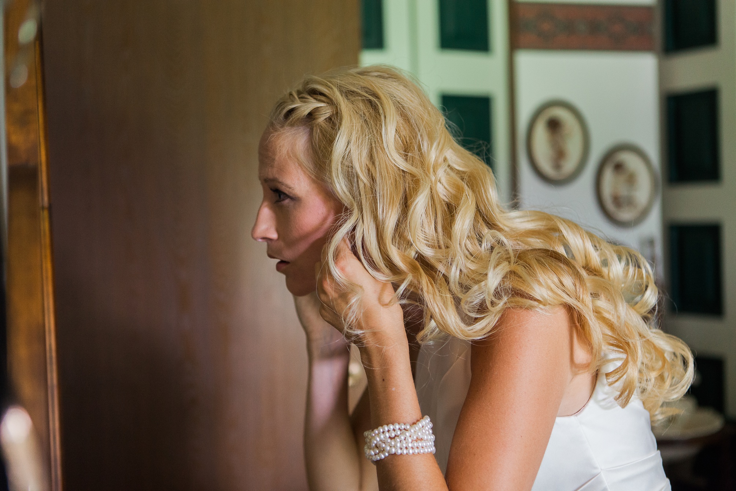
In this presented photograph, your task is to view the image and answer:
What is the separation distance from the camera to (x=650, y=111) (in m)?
3.88

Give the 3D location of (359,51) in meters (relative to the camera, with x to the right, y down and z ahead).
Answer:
(-0.02, -0.50, 1.60)

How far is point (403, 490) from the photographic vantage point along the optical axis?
0.84m

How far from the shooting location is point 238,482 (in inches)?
58.4

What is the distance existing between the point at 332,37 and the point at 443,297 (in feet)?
2.76

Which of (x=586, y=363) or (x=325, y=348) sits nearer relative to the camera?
(x=586, y=363)

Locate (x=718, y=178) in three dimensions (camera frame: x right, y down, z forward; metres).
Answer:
(2.15, -0.41, 3.77)

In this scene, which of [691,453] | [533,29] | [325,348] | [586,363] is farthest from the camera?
[533,29]

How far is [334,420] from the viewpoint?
1.26m

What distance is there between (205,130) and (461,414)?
0.90m

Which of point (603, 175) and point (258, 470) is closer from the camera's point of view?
point (258, 470)

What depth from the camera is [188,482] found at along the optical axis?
143 cm

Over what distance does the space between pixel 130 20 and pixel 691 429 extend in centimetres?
272

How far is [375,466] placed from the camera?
1.30 m

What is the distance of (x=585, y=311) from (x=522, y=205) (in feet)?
6.58

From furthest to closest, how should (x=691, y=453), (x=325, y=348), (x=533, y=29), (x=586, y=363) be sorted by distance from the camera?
1. (x=533, y=29)
2. (x=691, y=453)
3. (x=325, y=348)
4. (x=586, y=363)

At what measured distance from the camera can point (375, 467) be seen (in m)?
1.28

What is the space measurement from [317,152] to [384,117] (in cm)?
13

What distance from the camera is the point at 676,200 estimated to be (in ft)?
13.2

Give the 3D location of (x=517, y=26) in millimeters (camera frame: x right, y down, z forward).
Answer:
(858, -1252, 3529)

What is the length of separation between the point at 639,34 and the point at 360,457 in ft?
11.7

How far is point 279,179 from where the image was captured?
1.10m
